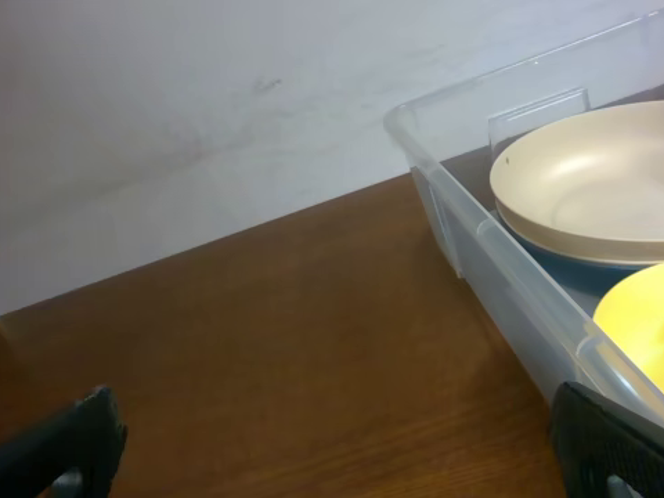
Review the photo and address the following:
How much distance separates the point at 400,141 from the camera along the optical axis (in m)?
0.343

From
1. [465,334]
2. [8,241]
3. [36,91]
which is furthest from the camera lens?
[8,241]

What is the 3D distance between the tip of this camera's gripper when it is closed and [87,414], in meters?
0.048

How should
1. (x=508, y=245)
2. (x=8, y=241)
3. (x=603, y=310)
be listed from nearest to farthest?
(x=508, y=245) → (x=603, y=310) → (x=8, y=241)

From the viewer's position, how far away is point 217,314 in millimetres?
484

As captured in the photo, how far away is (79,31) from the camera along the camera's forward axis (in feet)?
1.726

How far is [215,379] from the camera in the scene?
0.394m

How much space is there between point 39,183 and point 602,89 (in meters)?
0.672

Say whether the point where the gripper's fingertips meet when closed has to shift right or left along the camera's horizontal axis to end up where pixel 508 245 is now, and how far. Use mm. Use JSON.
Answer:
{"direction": "right", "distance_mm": 72}

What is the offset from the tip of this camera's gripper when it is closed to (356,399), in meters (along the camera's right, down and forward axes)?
(0.017, 0.074, 0.227)

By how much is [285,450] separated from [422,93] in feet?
1.506

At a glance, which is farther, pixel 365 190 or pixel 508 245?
pixel 365 190

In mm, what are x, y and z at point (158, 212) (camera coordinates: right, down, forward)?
(-244, -51, 635)

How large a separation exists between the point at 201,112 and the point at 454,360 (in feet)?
1.446

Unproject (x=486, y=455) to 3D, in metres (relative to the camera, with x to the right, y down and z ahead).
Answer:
(0.089, 0.119, 0.254)

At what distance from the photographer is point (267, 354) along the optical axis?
0.399 metres

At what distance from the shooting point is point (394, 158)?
2.027 ft

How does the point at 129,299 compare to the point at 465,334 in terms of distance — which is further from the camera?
the point at 129,299

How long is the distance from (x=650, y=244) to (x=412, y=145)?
6.18 inches

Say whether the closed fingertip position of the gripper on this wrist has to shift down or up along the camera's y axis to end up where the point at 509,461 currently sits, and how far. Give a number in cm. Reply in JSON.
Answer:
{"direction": "down", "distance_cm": 8.4}

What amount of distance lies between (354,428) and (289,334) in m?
0.131

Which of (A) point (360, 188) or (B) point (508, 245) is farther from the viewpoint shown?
(A) point (360, 188)

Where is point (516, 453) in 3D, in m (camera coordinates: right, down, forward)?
(0.104, 0.115, 0.249)

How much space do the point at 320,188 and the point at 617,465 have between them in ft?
1.889

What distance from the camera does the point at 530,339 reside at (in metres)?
0.292

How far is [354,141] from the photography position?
0.604 meters

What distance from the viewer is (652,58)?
388mm
